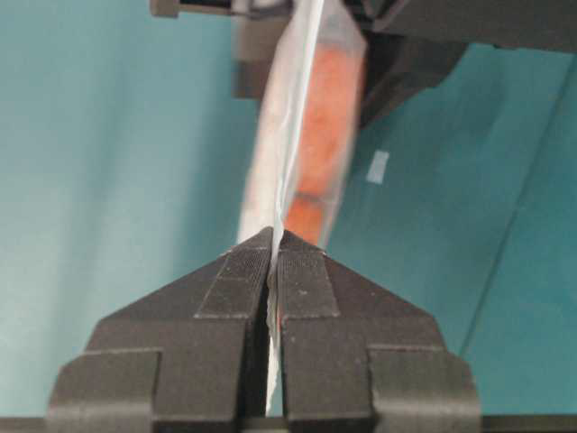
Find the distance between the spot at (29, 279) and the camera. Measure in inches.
about 14 in
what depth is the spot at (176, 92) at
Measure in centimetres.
about 32 cm
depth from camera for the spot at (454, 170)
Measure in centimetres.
about 34 cm
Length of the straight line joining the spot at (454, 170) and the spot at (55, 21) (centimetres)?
about 23 cm
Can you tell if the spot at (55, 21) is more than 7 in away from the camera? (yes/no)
yes
